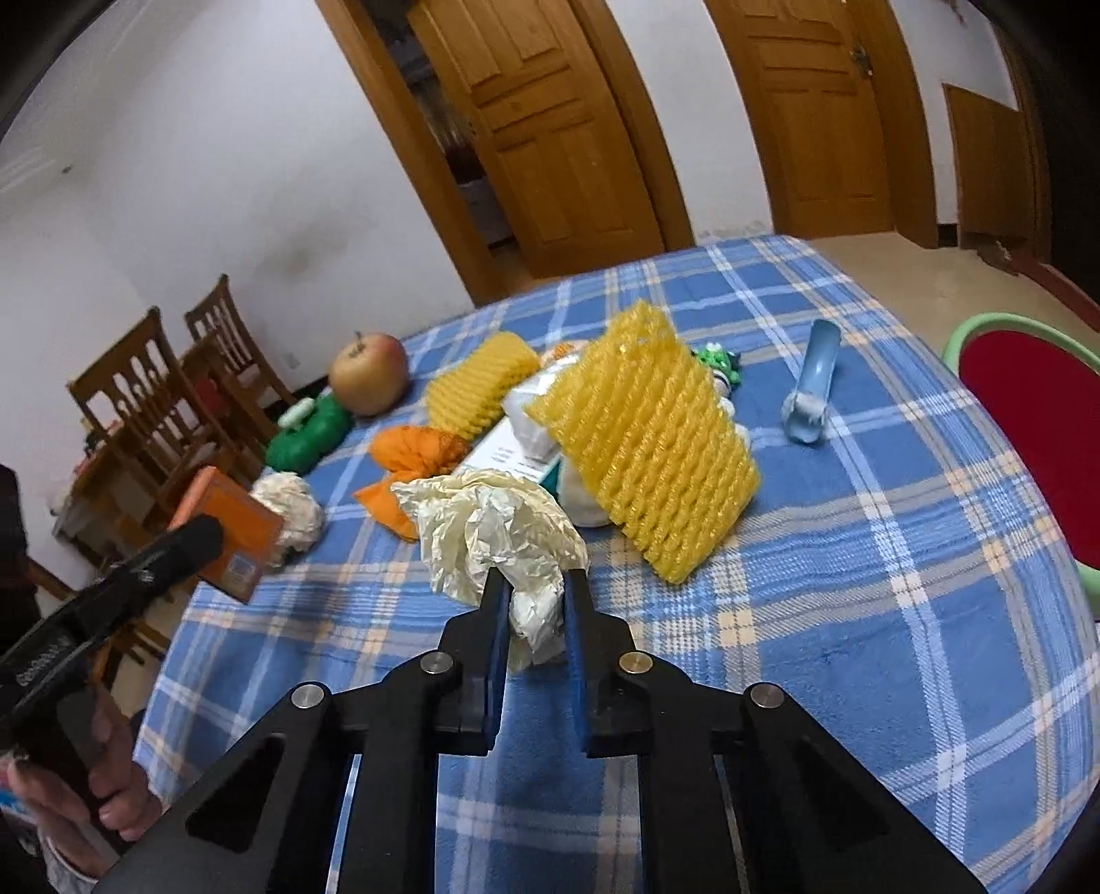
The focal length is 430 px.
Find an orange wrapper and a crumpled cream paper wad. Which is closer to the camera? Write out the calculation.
Orange wrapper: pixel (412, 453), depth: about 21.8 cm
Crumpled cream paper wad: pixel (496, 529), depth: about 11.5 cm
Depths: 11.5 < 21.8
Answer: crumpled cream paper wad
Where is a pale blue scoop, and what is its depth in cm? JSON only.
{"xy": [814, 382], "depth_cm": 17.2}
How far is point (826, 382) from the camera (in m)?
0.170
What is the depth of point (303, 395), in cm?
216.9
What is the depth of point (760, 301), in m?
0.253
